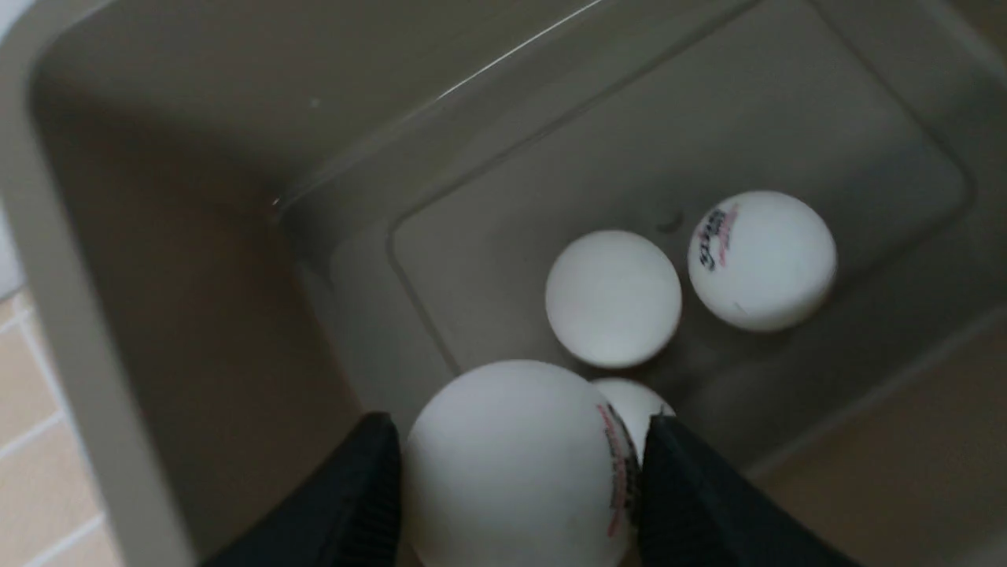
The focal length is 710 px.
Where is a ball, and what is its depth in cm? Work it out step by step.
Position in the image: (764, 261)
Opposite edges: (711, 210), (813, 311)
Apparent size = √((813 − 711)² + (311 − 210)²) = 144 px
Physical size ≈ 3.9 cm
Depth = focal length × physical size ÷ apparent size = 710 × 3.9 ÷ 144 = 19.2 cm
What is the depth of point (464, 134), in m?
0.256
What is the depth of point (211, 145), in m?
0.225
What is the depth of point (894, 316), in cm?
22.0
